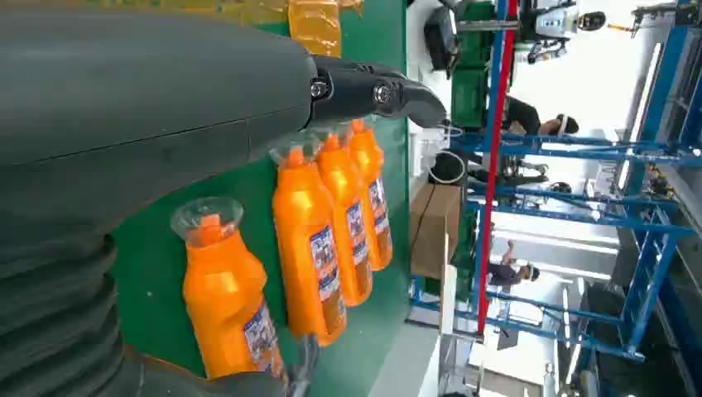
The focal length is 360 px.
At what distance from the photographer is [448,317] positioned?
837 mm

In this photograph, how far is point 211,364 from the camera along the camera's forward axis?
1.077ft

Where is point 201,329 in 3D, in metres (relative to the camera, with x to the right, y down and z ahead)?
(-0.141, 0.117, 0.320)

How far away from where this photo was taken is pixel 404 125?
2.795ft

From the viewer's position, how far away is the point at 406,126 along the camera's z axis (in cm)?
86.8

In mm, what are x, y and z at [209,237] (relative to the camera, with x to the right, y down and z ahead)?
(-126, 32, 302)

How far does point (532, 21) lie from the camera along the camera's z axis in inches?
128.54

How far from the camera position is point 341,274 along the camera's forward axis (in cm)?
53.9

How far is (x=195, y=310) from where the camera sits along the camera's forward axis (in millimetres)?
314

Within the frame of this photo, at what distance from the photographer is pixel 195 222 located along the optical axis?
0.301 meters

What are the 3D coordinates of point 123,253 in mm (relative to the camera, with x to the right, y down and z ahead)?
(-190, 43, 287)

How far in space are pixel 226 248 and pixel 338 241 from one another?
0.221m

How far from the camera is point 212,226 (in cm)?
30.3
